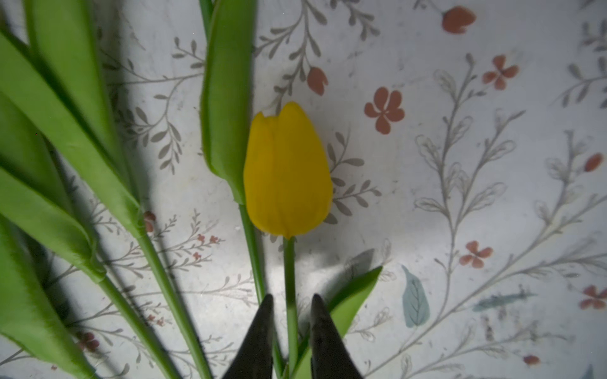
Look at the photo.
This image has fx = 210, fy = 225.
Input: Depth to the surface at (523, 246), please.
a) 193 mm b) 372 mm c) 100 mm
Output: c) 100 mm
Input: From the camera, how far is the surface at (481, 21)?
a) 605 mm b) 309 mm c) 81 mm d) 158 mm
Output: c) 81 mm
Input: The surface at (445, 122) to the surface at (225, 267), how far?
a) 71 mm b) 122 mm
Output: b) 122 mm
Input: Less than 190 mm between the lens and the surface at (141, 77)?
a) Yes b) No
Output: a) Yes
